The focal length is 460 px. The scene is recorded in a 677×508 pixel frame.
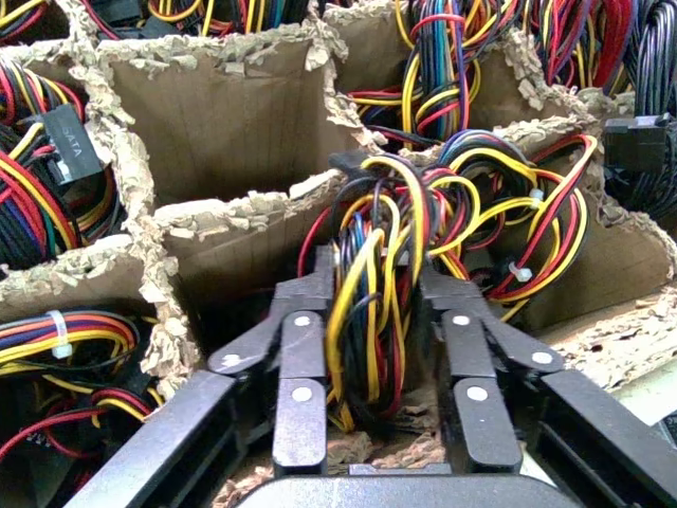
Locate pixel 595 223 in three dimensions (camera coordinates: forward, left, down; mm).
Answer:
(201, -113, -13)

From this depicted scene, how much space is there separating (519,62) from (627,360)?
14.0 cm

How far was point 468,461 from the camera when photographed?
73mm

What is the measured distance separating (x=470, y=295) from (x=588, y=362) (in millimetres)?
56

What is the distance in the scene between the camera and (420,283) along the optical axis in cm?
12.6

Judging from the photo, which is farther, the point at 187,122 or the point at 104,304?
the point at 187,122

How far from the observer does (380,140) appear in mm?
184

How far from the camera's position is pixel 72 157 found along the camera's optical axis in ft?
0.49

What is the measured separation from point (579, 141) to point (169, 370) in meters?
0.18

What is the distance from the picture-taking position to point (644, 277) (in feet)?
0.62

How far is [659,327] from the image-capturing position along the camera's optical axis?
0.493 feet

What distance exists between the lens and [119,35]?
189 millimetres

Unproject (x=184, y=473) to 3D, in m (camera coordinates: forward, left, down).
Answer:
(0.078, 0.026, 0.038)

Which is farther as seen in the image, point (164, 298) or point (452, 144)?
point (452, 144)

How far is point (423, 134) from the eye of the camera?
0.632 ft

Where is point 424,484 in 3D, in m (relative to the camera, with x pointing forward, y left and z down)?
(0.060, -0.011, 0.030)

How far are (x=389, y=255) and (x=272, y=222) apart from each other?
5.8 cm

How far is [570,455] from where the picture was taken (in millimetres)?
84

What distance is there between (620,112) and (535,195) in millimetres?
53

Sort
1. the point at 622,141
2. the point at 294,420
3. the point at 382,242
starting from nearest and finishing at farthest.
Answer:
the point at 294,420 → the point at 382,242 → the point at 622,141

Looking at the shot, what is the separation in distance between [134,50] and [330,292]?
4.83 inches

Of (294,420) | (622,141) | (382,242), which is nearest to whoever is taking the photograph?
(294,420)

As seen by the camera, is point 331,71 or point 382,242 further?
point 331,71
